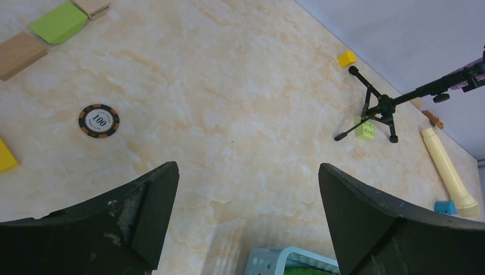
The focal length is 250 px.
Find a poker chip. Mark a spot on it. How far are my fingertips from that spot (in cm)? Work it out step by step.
Where the fingertips would meet: at (246, 169), depth ≈ 14.9 cm
Poker chip: at (98, 116), depth ≈ 27.7 cm
Forward = object depth − fingertip depth = 27.7 − 14.9 = 12.8 cm
Right of the fingertips ≈ -16.7 cm
Down from the fingertips ≈ -4.4 cm
Distance = √(forward² + right² + down²) = √(12.8² + (-16.7)² + (-4.4)²) = 21.5 cm
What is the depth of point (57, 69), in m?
0.270
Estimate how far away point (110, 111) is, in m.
0.284
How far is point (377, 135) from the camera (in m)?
0.544
